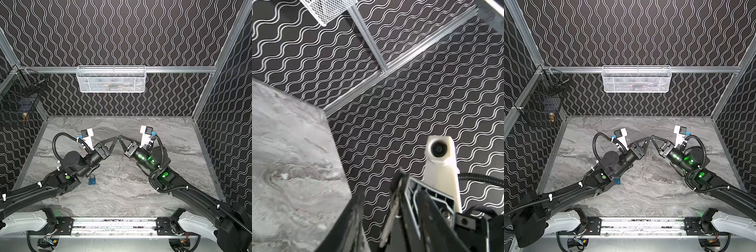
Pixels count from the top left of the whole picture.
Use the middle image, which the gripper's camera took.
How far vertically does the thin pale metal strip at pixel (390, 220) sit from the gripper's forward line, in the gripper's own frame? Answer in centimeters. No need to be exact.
down 3

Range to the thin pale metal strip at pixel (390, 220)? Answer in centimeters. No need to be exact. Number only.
11

